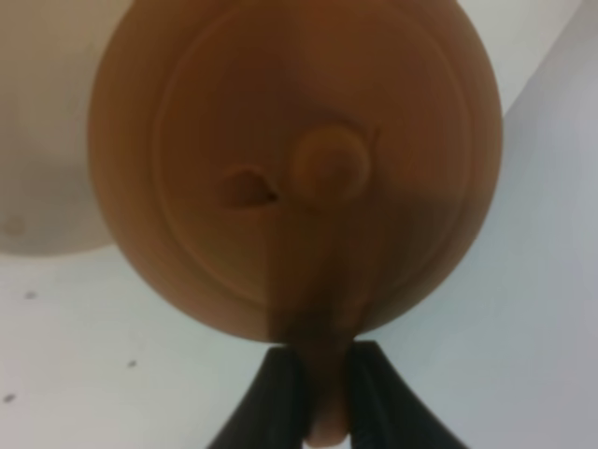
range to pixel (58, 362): 26 centimetres
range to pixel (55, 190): 20 centimetres
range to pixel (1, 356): 24 centimetres
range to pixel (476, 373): 42 centimetres
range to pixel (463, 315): 42 centimetres
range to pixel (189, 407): 37 centimetres
